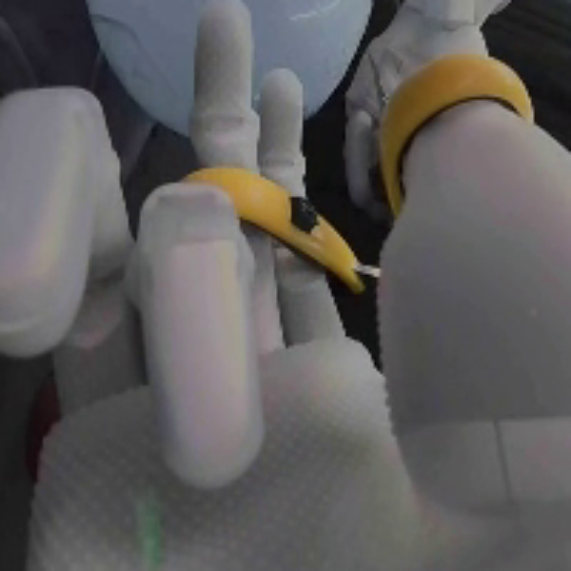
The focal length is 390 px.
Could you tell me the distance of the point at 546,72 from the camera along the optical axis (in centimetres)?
112.9

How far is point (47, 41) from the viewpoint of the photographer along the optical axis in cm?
17.2

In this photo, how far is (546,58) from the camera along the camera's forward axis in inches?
46.05

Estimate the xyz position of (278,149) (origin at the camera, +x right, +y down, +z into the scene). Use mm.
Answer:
(-3, -39, 136)

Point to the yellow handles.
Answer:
[432,92]

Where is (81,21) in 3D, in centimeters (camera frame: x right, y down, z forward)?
(-12.6, -11.4, 19.0)

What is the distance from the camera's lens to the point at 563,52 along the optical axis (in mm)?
1204

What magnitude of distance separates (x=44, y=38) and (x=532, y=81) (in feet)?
4.748

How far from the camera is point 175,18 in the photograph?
0.141m

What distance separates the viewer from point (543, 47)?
1202 millimetres

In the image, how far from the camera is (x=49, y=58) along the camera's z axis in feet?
0.585

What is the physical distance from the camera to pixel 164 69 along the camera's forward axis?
0.157 metres
